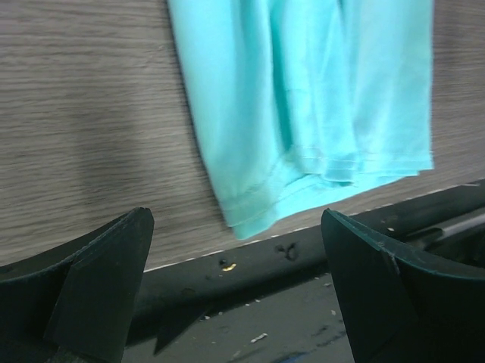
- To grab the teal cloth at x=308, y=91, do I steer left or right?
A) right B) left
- A)
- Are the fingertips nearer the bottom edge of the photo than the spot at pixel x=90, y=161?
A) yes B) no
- A)
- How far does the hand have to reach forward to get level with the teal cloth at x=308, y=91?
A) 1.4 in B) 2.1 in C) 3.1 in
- C)
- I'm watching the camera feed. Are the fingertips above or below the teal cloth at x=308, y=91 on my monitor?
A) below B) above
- A)
